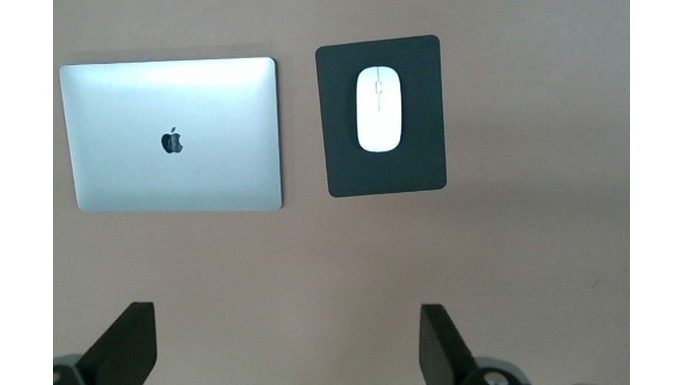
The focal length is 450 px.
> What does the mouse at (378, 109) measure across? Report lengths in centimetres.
5.9
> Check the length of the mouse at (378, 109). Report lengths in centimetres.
11.1
